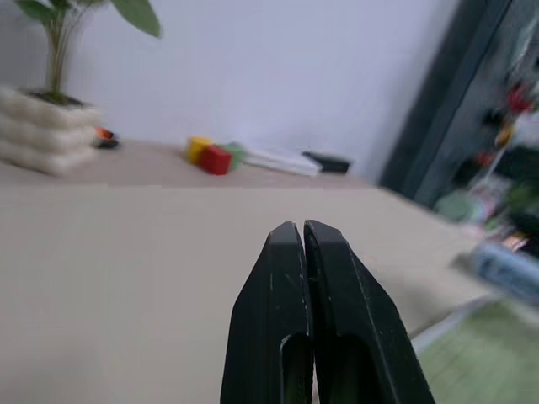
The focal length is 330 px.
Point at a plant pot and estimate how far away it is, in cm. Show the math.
Position in the image: (47, 138)
Endpoints: (37, 170), (51, 104)
Size in the image = √((51 - 37)² + (170 - 104)²) = 67 px
Real size ≈ 7.8 cm
Depth = focal length · real size / size in the image = 330 · 7.8 / 67 = 38.4 cm
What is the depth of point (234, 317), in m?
0.065
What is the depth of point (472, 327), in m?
0.349
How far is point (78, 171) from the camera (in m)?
0.417
